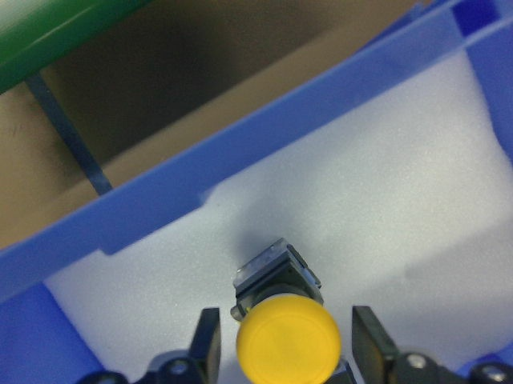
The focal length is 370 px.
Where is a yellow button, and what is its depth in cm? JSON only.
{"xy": [289, 343], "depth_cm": 12.5}
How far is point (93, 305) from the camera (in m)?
0.213
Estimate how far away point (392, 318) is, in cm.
21.9
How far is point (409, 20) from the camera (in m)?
0.097
